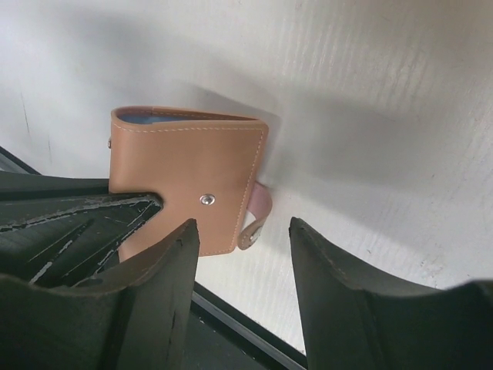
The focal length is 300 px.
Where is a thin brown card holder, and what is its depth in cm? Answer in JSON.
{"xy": [196, 158], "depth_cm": 15.1}
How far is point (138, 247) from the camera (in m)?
0.176
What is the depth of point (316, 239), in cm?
11.2
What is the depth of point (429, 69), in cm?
12.1
